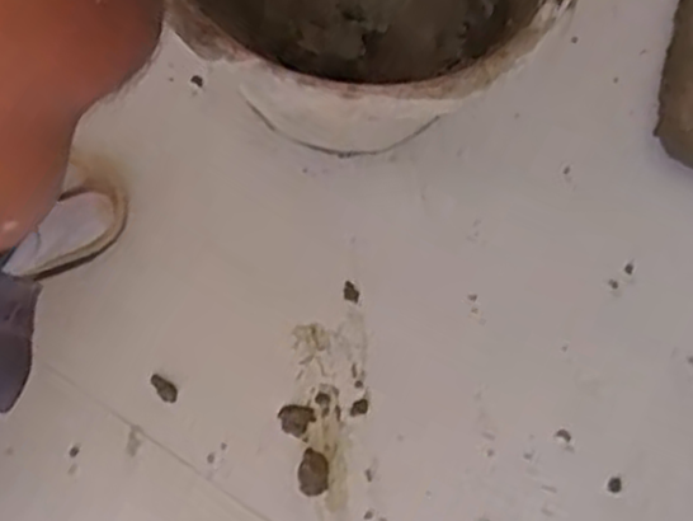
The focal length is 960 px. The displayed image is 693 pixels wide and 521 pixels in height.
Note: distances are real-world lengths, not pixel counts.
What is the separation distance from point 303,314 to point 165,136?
165 millimetres

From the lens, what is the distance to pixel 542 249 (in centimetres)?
65.6

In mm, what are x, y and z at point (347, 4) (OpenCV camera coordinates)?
(0, -161, 596)

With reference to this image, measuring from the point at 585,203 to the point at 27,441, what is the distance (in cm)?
39.5

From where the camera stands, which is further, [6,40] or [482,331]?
[482,331]

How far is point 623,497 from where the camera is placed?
601 mm

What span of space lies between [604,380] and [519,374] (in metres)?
0.053

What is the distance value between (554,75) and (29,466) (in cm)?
44.3

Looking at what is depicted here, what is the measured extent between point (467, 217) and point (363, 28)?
0.491 ft

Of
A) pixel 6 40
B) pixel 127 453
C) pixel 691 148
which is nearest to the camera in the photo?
pixel 6 40

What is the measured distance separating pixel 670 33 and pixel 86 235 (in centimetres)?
44.5

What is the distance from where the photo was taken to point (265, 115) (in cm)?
66.5

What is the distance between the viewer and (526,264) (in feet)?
2.136

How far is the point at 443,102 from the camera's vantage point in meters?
0.510

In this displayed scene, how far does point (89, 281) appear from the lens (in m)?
0.625

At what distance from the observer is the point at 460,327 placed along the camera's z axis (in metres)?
0.632

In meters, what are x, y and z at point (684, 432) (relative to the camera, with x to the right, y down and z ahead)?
(0.205, 0.103, 0.619)

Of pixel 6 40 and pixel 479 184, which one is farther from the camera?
pixel 479 184

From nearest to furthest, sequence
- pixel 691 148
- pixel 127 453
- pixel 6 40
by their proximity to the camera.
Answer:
pixel 6 40
pixel 127 453
pixel 691 148

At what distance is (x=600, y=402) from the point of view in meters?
0.621

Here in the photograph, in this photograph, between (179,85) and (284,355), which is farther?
(179,85)

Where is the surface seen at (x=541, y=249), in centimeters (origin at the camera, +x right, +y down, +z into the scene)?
(12.8, -0.8, 65.6)

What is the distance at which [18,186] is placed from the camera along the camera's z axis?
290 mm
